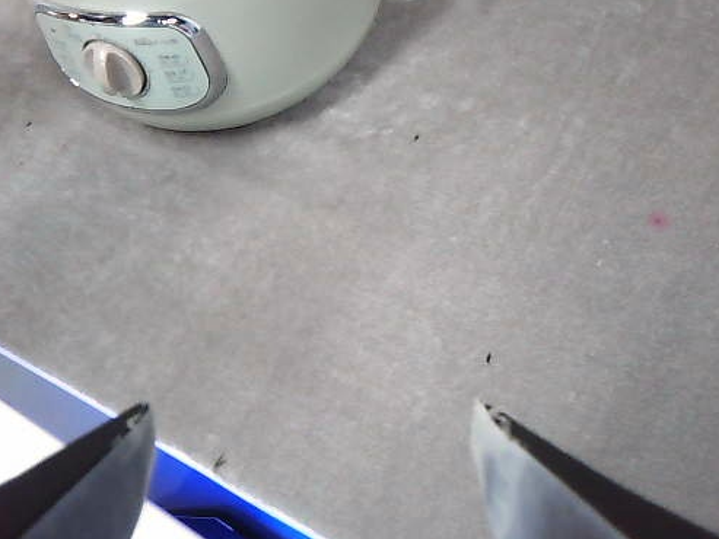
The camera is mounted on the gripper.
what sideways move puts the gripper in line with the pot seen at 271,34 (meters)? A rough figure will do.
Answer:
Left 0.03m.
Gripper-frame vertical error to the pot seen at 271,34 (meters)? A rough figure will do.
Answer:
Up 0.07m.
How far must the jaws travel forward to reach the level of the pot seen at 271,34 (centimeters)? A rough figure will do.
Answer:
Approx. 32cm.
